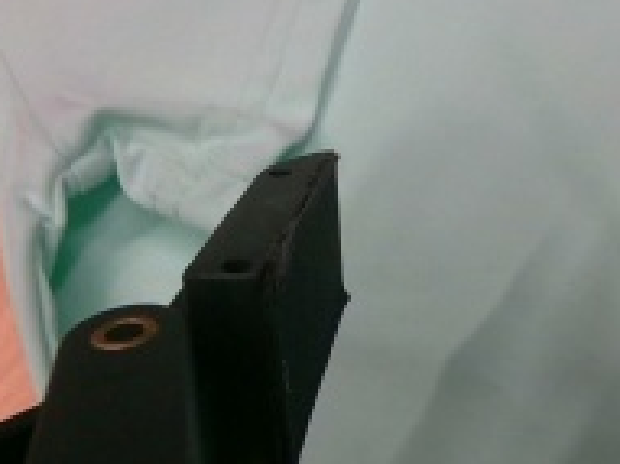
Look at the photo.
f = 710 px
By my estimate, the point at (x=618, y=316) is 125 millimeters from the camera.
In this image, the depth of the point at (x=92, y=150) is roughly 170 millimeters.
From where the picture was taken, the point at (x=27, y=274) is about 165 millimeters away.
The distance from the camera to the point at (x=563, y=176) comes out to 139 millimeters.
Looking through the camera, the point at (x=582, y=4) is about 152 millimeters away.
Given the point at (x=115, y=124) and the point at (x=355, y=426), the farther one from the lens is the point at (x=115, y=124).
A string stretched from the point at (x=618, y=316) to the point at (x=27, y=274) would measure 123 millimeters.
